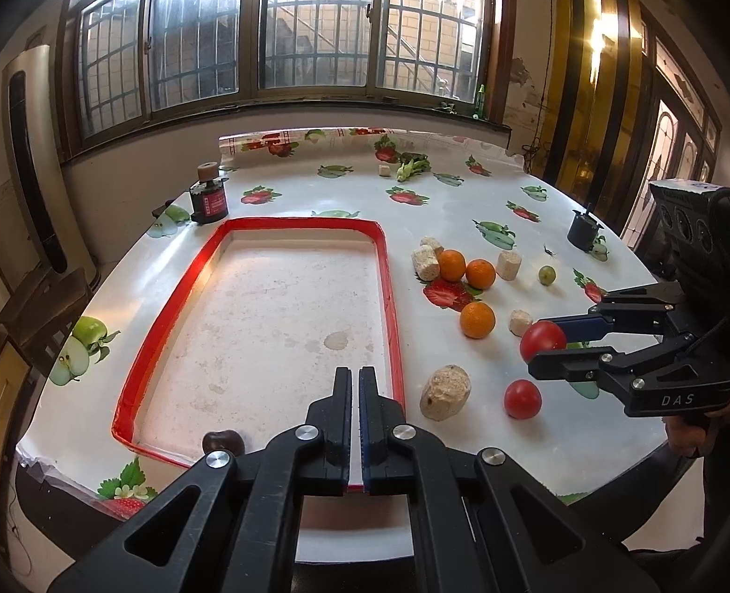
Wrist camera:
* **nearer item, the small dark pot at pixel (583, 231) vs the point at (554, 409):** the point at (554, 409)
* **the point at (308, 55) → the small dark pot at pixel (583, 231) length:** 1520mm
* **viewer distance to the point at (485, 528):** 50mm
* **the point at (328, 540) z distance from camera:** 124mm
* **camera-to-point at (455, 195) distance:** 542mm
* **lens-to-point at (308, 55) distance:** 1111mm
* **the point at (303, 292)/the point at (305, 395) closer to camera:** the point at (305, 395)
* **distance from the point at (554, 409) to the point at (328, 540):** 211mm
